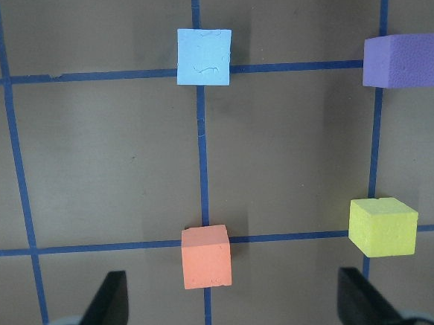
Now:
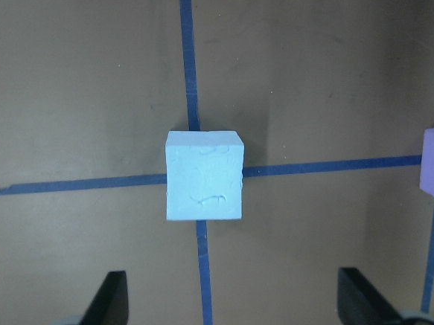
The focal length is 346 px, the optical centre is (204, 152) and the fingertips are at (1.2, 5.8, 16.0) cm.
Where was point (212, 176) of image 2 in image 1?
[209, 52]
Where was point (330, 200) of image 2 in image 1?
[296, 93]
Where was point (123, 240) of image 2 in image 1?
[143, 122]
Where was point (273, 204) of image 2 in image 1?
[254, 95]
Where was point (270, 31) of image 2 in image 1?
out of view
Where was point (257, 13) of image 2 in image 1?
out of view
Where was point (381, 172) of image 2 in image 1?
[334, 73]
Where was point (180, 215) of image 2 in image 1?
[186, 81]
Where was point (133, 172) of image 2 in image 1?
[152, 67]
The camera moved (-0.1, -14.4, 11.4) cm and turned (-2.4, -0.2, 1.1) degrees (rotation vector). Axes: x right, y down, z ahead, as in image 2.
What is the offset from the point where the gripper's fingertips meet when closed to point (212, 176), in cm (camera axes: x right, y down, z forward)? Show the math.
In image 1: (209, 52)
Lens distortion: small
With the camera's turn undone = (209, 52) rotated by (2.4, 0.2, -1.1) degrees = (208, 36)
Parallax in y = 36 − 176 = -140 px
Pixels from centre = 36 − 152 = -116 px
Depth = (focal length × move down − pixels from centre × move ahead) ÷ parallax = (346 × (-14.4) − (-116) × 11.4) ÷ (-140) = (-4982.4 − (-1322.4)) ÷ (-140) = -3660 ÷ (-140) = 26.1 cm
Right of the camera = (x − centre x) × depth ÷ focal length = (212 − 204) × 26.1 ÷ 346 = 0.6 cm
Down from the camera = (y − centre y) × depth ÷ focal length = (176 − 152) × 26.1 ÷ 346 = 1.8 cm
From the fingertips = (right, down, depth) − fingertips = (0.6, 1.8, 26.1) − (1.2, 5.8, 16.0) = (-0.6, -4.0, 10.1) cm
Is that point where the fingertips would close? no
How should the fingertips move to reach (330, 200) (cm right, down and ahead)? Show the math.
In image 1: (296, 93)
Lens distortion: small
With the camera's turn undone = (296, 93) rotated by (2.4, 0.2, -1.1) degrees = (297, 76)
Parallax in y = 76 − 200 = -124 px
Pixels from centre = 76 − 152 = -76 px
Depth = (focal length × move down − pixels from centre × move ahead) ÷ parallax = (346 × (-14.4) − (-76) × 11.4) ÷ (-124) = (-4982.4 − (-866.4)) ÷ (-124) = -4116 ÷ (-124) = 33.2 cm
Right of the camera = (x − centre x) × depth ÷ focal length = (330 − 204) × 33.2 ÷ 346 = 12.1 cm
Down from the camera = (y − centre y) × depth ÷ focal length = (200 − 152) × 33.2 ÷ 346 = 4.6 cm
From the fingertips = (right, down, depth) − fingertips = (12.1, 4.6, 33.2) − (1.2, 5.8, 16.0) = (10.9, -1.2, 17.2) cm
Is that point where the fingertips would close? no
